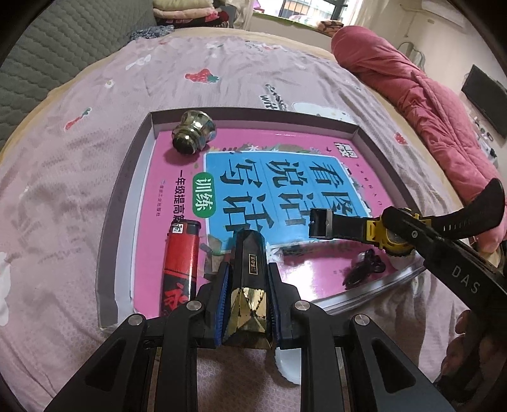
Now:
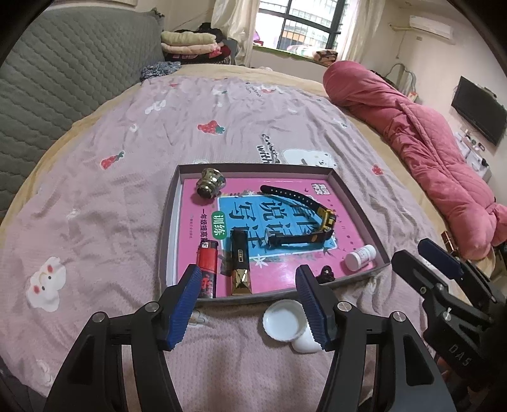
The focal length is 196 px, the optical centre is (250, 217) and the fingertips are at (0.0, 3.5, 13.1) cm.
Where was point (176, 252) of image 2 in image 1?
[136, 240]
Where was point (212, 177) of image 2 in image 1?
[195, 122]
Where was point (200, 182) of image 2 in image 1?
[177, 129]
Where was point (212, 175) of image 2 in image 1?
[195, 119]
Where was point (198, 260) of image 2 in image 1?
[166, 255]
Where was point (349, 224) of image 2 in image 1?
[385, 198]
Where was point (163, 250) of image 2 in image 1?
[109, 239]
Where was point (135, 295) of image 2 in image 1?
[75, 313]
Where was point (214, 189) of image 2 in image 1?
[197, 139]
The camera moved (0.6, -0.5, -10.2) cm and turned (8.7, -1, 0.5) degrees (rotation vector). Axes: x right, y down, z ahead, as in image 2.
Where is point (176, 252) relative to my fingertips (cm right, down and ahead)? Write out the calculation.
Match in image 1: (136, 240)
Lens distortion: too large to triangulate
Depth ~ 23.3 cm
Right of the camera ~ -9.4 cm
Down from the camera ~ 4.5 cm
From the fingertips = (right, down, depth) - fingertips = (-9.4, 4.5, 23.3) - (0.0, 3.5, 13.1) = (-9.4, 1.0, 10.2) cm
Would closing now pinch that exact spot? no
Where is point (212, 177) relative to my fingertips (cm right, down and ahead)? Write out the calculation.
Match in image 1: (195, 122)
Lens distortion: too large to triangulate
Depth ~ 28.5 cm
Right of the camera ~ -5.7 cm
Down from the camera ~ -5.9 cm
From the fingertips = (right, down, depth) - fingertips = (-5.7, -5.9, 28.5) - (0.0, 3.5, 13.1) = (-5.7, -9.4, 15.4) cm
Would closing now pinch that exact spot? no
